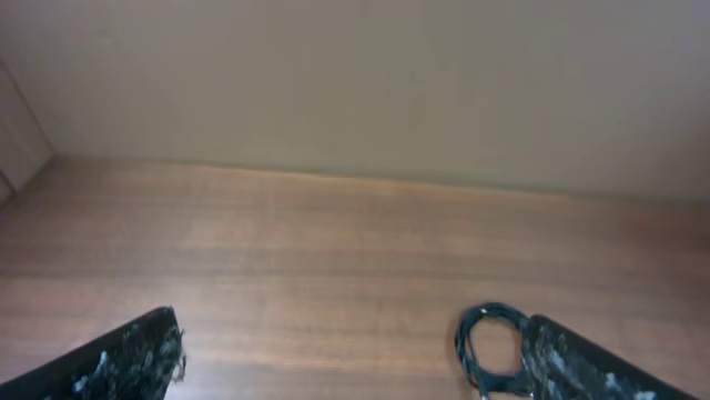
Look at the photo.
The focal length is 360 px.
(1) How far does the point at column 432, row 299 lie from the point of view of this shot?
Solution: approx. 55 centimeters
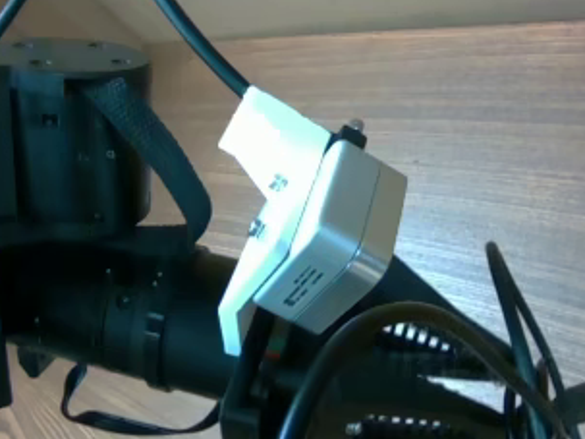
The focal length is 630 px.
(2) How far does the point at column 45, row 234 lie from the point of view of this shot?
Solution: approx. 22 centimeters
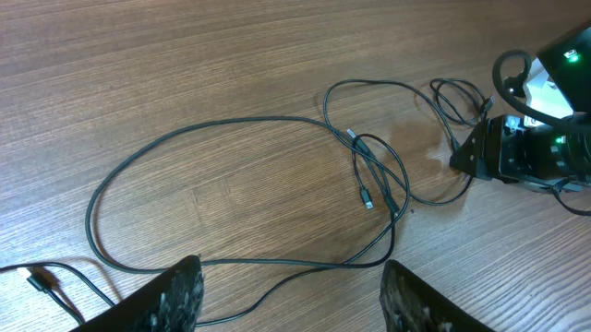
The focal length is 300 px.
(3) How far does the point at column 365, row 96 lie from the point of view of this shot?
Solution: approx. 41 centimeters
